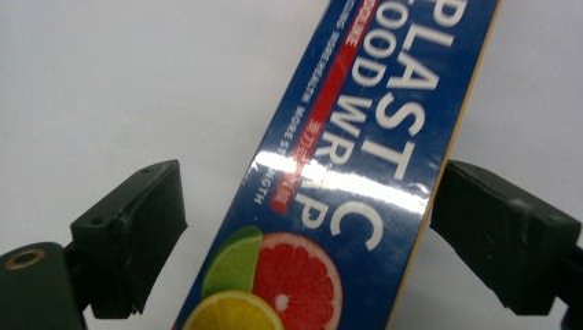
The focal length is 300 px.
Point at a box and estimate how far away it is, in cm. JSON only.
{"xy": [308, 260], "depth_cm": 8.0}
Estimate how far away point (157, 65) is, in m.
0.163
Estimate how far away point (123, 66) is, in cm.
16.5
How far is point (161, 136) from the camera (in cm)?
15.2
